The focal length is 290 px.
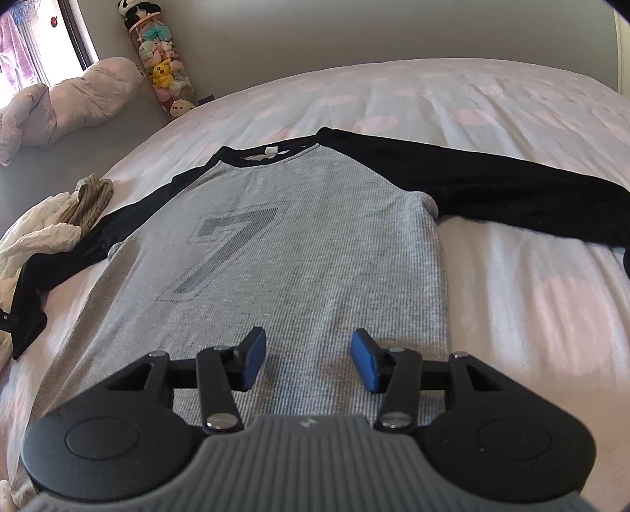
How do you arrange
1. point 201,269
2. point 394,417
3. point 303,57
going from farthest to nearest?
point 303,57
point 201,269
point 394,417

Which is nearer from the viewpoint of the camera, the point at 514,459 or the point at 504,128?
the point at 514,459

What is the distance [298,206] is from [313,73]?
832 mm

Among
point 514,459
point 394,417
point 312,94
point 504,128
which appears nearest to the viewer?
point 514,459

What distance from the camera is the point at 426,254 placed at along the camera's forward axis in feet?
0.635

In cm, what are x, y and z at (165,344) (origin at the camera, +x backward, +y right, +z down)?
(-19.8, -10.8, 6.0)

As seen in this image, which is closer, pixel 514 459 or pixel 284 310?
pixel 514 459

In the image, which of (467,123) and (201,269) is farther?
(467,123)

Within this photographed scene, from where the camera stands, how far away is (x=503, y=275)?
0.539 feet

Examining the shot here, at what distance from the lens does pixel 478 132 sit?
0.300 meters

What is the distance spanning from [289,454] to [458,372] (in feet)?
0.179

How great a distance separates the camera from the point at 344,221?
0.243m

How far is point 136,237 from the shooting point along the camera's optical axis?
12.89 inches

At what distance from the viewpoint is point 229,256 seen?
250 mm

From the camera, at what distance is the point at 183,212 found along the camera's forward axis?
0.335m

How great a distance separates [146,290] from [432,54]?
1736mm

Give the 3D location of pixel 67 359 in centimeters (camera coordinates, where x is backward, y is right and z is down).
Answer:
(-21.0, -24.5, 9.6)

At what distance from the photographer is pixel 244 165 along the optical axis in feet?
1.222

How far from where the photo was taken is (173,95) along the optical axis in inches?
64.07

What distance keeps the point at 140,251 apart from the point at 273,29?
1737 millimetres

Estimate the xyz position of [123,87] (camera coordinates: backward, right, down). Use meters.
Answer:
(-1.247, -1.101, -1.046)

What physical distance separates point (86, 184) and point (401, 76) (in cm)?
74.7

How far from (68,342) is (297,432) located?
0.300 m
